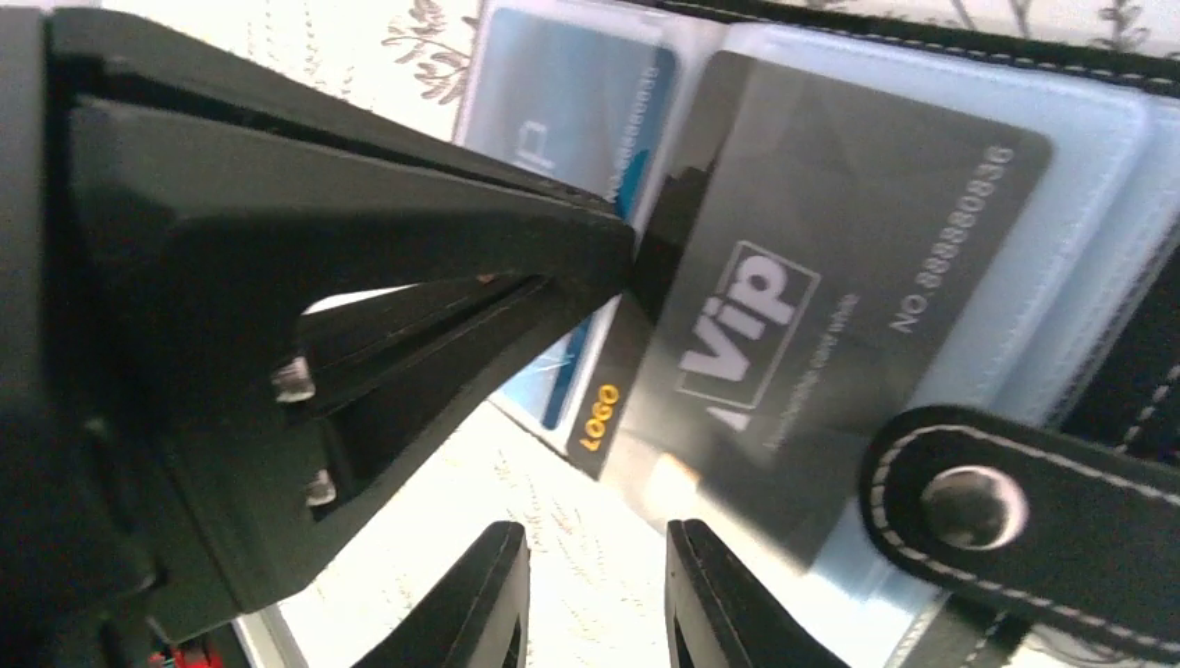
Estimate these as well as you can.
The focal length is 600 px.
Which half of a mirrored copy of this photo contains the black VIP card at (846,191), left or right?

left

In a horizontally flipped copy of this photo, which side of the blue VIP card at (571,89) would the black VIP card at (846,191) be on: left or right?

left

